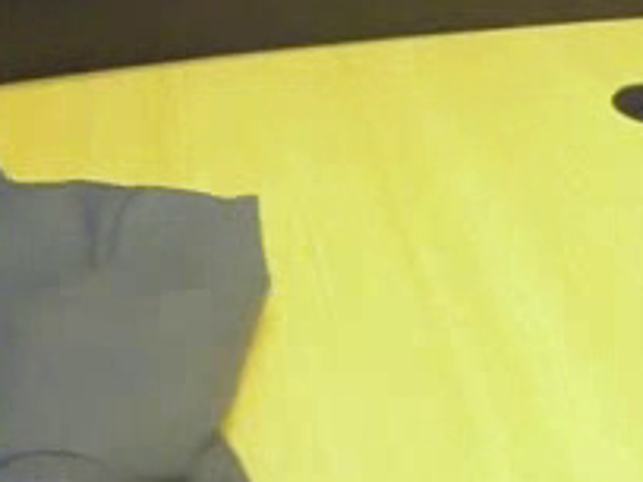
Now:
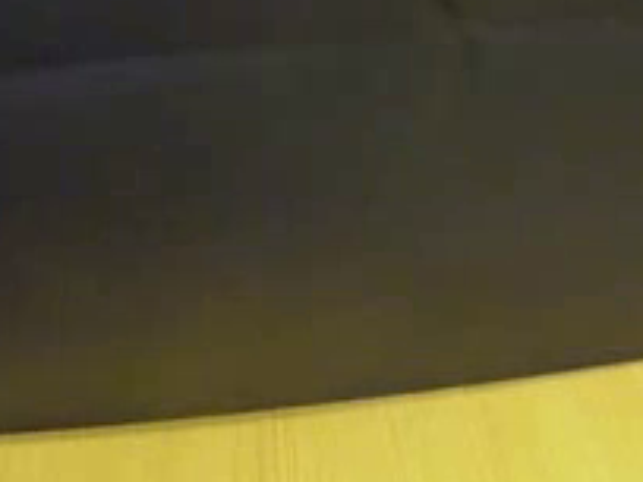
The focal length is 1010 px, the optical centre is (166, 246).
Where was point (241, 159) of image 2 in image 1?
out of view
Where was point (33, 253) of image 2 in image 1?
out of view
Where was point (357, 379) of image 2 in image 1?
[237, 32]
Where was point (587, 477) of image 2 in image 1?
[416, 95]
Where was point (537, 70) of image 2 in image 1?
out of view
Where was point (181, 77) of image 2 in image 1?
out of view
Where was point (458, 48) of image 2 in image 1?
out of view
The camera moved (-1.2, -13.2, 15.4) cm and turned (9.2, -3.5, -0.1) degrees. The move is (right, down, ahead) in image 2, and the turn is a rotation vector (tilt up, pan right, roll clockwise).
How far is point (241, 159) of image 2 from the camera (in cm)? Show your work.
In image 1: out of view, so can't triangulate
Depth by eye ≈ 41.5 cm
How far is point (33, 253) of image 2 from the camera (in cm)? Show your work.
In image 1: out of view, so can't triangulate
Depth by eye ≈ 45.1 cm
